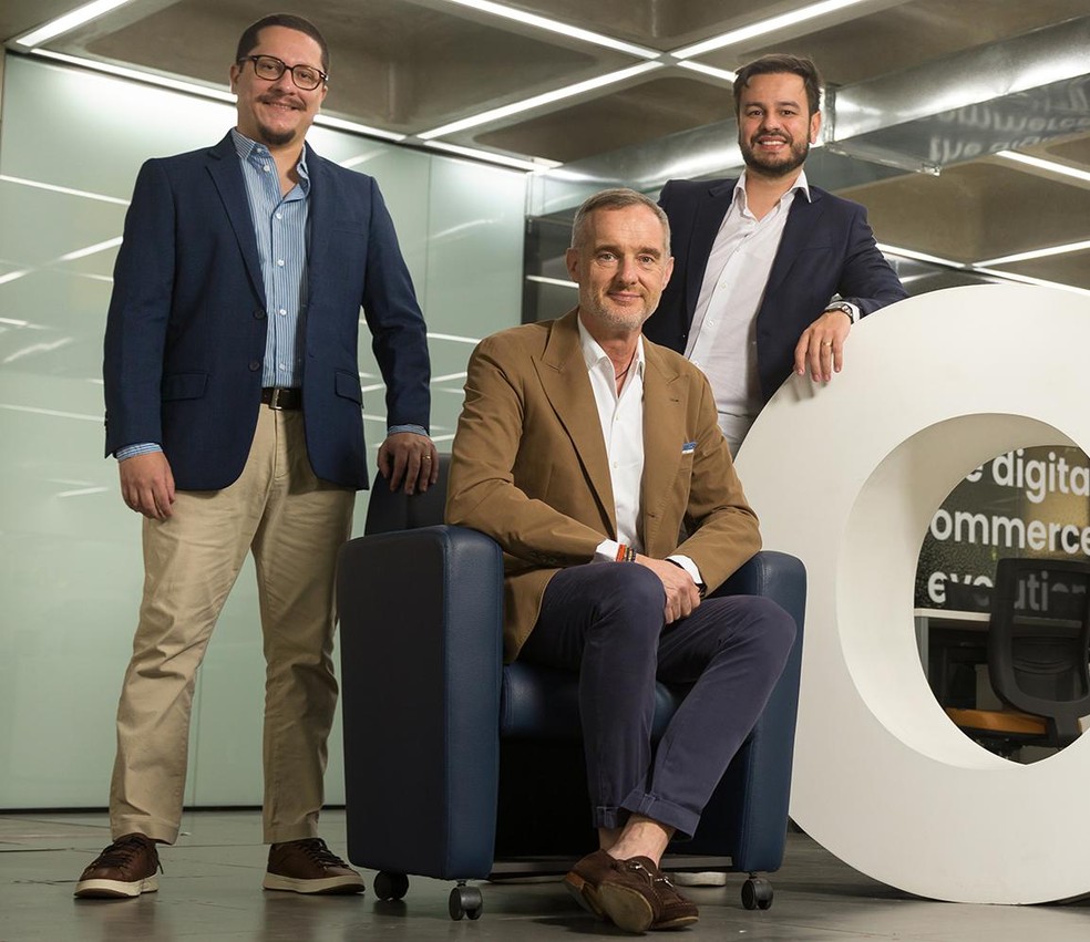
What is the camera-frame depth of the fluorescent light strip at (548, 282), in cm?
699.2
